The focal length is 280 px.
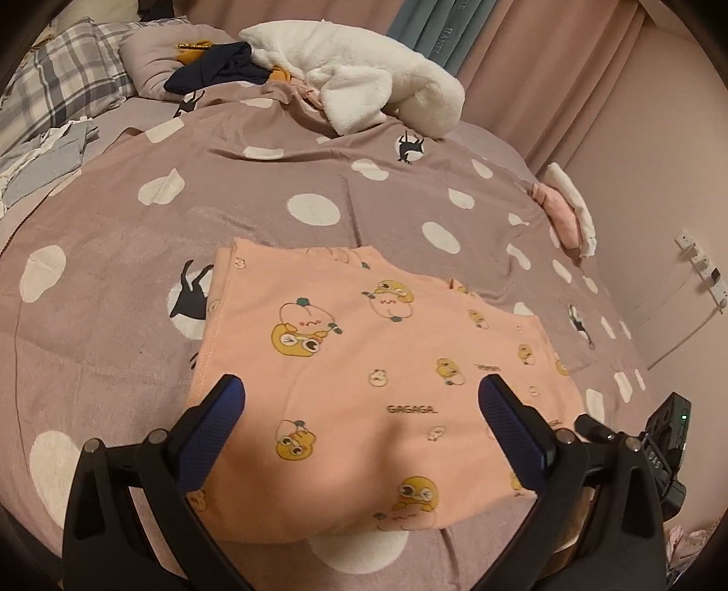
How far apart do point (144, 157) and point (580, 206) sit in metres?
0.988

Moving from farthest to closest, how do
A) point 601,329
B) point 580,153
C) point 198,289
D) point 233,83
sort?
point 580,153 → point 601,329 → point 233,83 → point 198,289

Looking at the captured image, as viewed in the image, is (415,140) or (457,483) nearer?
(457,483)

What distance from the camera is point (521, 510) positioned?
0.514 ft

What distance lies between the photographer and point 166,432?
6.3 cm

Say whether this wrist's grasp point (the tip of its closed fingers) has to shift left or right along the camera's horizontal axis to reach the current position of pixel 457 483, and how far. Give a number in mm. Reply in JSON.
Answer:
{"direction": "right", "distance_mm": 66}

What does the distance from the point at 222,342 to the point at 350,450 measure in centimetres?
10.6

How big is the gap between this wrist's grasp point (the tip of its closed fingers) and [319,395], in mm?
54

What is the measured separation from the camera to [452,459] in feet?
0.562

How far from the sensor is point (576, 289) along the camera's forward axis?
1.744 ft

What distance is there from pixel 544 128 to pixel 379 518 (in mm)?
1807

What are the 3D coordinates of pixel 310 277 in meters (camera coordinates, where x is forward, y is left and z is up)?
(0.224, 0.044, 0.016)

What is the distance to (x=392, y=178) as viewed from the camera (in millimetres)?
469

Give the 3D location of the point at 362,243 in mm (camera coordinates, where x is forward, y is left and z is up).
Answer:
(312, 3, 60)

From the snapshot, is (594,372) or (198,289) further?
(594,372)

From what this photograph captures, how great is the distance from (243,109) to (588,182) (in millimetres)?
1705

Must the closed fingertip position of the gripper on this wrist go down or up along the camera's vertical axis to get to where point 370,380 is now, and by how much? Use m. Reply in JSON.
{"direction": "down", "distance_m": 0.022}

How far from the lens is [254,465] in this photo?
0.125 metres

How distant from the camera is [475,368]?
0.732 feet

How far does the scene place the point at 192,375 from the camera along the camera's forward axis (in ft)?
0.493

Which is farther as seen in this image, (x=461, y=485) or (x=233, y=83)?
(x=233, y=83)

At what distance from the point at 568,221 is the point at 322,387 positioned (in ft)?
2.648

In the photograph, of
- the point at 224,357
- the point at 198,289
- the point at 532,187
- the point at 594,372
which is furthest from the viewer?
the point at 532,187

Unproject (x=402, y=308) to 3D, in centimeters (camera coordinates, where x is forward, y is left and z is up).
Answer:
(23.3, -3.2, -0.9)

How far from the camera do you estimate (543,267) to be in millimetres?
507

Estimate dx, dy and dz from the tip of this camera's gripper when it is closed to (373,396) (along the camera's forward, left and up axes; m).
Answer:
(0.051, -0.006, -0.032)

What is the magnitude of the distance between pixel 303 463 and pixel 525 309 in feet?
1.182
